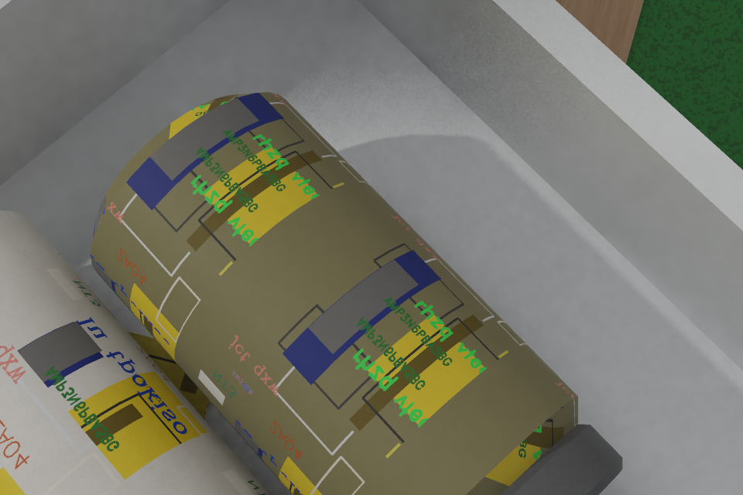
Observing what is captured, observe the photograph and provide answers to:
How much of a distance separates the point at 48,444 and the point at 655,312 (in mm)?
174

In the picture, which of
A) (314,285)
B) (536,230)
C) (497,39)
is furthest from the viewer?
(536,230)

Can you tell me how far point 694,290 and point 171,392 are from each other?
143 mm

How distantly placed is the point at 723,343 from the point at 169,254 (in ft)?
0.52

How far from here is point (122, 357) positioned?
0.30m

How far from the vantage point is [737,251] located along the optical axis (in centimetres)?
28.7

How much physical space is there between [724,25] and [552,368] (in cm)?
12.6

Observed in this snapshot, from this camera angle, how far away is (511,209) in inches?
14.07

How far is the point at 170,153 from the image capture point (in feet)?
0.96

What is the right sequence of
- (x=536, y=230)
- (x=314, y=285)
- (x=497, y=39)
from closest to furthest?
(x=314, y=285) < (x=497, y=39) < (x=536, y=230)

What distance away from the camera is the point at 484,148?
0.36 m

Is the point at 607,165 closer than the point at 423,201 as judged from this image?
Yes

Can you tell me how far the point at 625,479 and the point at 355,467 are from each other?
3.77 inches

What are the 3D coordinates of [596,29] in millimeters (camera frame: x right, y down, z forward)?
(71, -69, 378)

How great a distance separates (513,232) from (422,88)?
54mm

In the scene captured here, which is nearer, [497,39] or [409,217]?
[497,39]

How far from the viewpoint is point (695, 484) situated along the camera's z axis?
0.33 m

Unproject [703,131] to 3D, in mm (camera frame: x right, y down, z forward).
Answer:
(102, -36, 367)

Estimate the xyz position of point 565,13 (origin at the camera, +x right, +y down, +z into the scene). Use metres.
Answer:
(0.048, -0.058, 0.296)

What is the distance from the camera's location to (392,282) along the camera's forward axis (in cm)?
28.4

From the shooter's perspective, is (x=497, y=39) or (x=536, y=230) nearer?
(x=497, y=39)

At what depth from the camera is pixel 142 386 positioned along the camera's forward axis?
293 mm

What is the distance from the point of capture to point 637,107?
0.29 meters
